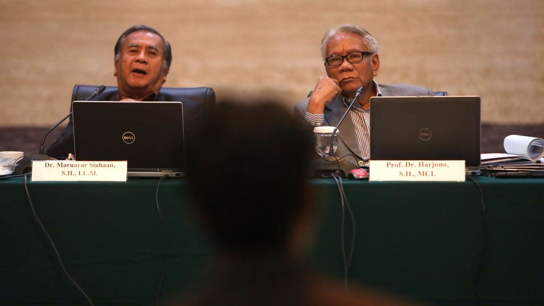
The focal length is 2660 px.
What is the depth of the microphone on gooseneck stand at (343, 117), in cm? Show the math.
Edge pixels: (362, 86), (330, 142)
Physical size ≈ 22.0 cm
Size in pixels = √((362 - 330)² + (142 - 86)²) = 64 px
Depth = focal length × physical size / size in pixels = 2660 × 22.0 / 64 = 914.4 cm
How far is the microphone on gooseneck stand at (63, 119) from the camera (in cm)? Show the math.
Edge pixels: (102, 84), (38, 152)
Physical size ≈ 31.5 cm
Size in pixels = √((102 - 38)² + (152 - 84)²) = 93 px
Depth = focal length × physical size / size in pixels = 2660 × 31.5 / 93 = 901.0 cm
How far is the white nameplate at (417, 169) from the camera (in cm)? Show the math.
Edge pixels: (369, 170), (465, 170)
Physical size ≈ 30.8 cm
Size in pixels = 465 - 369 = 96 px
Depth = focal length × physical size / size in pixels = 2660 × 30.8 / 96 = 853.4 cm
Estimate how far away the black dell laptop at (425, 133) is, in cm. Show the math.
Edge pixels: (370, 132), (480, 132)
Physical size ≈ 35.7 cm
Size in pixels = 480 - 370 = 110 px
Depth = focal length × physical size / size in pixels = 2660 × 35.7 / 110 = 863.3 cm
